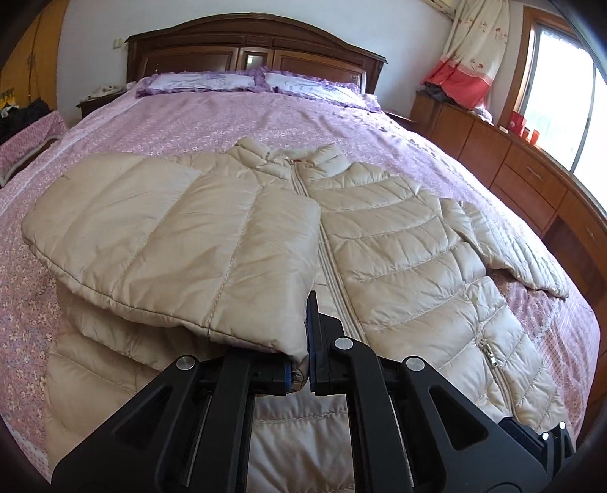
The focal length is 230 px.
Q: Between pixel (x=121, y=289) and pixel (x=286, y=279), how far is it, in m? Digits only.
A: 0.070
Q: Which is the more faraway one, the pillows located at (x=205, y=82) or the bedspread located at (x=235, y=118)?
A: pillows
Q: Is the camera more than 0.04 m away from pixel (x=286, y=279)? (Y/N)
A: Y
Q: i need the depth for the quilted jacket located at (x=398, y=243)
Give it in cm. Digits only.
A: 21.7
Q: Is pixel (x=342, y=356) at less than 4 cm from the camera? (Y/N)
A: N
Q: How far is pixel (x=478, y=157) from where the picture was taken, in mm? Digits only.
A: 1231
